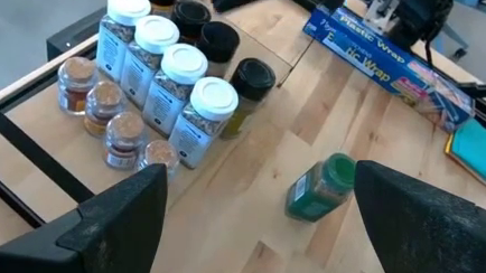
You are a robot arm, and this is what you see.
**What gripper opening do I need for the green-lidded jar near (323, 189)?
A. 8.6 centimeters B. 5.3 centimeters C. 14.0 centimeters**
B.

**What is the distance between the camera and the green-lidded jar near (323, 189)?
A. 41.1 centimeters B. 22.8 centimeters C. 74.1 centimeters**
A.

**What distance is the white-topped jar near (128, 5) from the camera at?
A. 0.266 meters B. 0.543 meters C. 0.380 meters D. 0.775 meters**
C.

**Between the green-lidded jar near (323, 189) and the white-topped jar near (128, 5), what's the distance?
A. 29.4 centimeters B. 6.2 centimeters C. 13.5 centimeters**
A.

